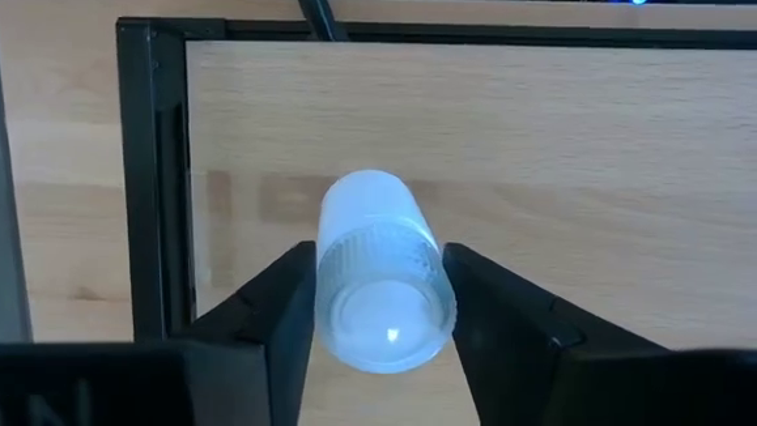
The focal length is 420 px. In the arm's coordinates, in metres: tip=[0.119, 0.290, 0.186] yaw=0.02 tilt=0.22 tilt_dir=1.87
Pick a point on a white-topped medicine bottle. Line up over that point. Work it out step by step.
White-topped medicine bottle: pixel (377, 273)
Where the gripper would land: (381, 268)
Gap right in the image ≈ -0.002 m
Gap up in the image ≈ 0.004 m
Image right, in the arm's axes = (cos(yaw), sin(yaw)) = (cos(0.02), sin(0.02)) = (1.000, 0.020)
Image up, in the arm's axes = (-sin(yaw), cos(yaw)) = (-0.020, 1.000)
Move = gap right · image right + gap up · image up = -0.002 · (1.000, 0.020) + 0.004 · (-0.020, 1.000) = (-0.002, 0.004) m
New position = tip + move = (0.119, 0.290) + (-0.002, 0.004) = (0.117, 0.294) m
Length of the move = √((-0.002)² + 0.004²) = 0.004 m
Lined up to begin with (within 0.02 m)? 0.004 < 0.02, so yes
